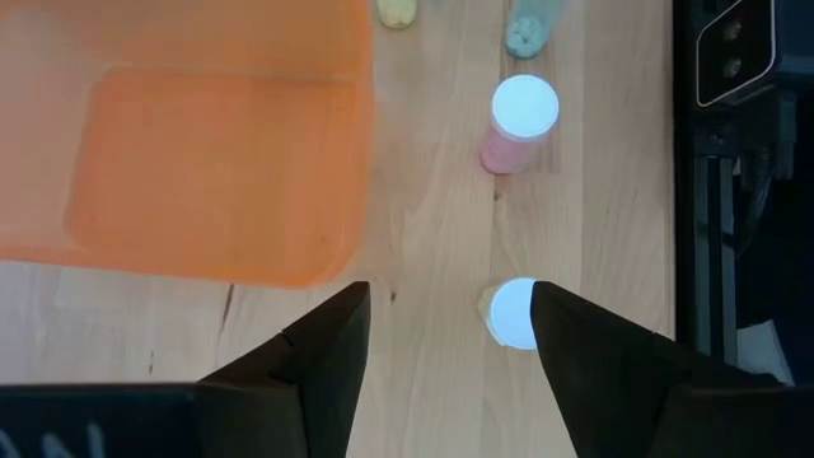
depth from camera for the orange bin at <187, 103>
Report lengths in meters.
Maybe 0.237 m.
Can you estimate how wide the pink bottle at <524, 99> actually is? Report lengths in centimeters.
Just about 2.2 cm.
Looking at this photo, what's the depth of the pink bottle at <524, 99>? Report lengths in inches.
Roughly 6.5 in from the viewpoint.
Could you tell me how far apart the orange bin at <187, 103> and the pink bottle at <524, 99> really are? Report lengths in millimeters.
I get 191 mm.
